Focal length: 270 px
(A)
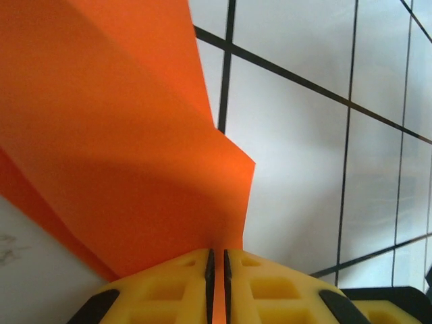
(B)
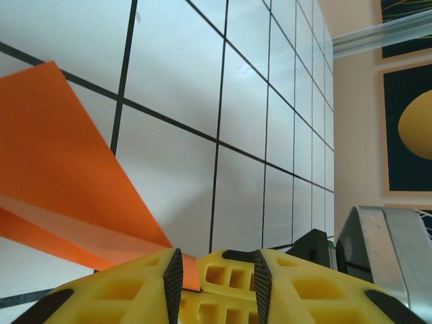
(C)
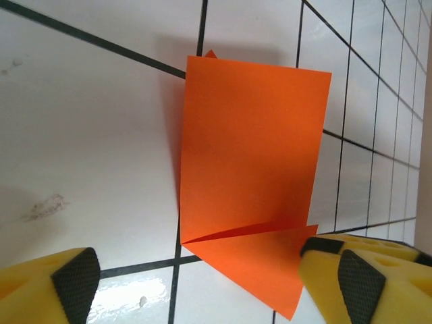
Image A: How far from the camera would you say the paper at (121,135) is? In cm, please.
7.1
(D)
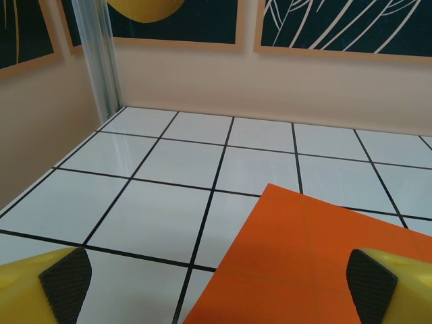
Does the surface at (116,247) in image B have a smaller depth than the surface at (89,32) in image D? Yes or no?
yes
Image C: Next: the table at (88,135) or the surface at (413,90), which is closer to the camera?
table at (88,135)
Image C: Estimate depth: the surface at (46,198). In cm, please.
10.2
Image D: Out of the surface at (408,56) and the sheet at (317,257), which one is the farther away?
surface at (408,56)
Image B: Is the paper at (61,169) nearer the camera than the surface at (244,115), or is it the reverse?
paper at (61,169)
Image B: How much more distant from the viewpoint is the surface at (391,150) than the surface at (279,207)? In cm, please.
30.5
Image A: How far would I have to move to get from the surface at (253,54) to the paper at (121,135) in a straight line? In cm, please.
6.7
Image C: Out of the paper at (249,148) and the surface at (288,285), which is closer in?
paper at (249,148)
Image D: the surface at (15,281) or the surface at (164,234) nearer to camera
surface at (15,281)
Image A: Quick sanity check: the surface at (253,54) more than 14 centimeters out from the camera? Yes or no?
no
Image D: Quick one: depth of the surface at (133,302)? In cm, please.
19.7
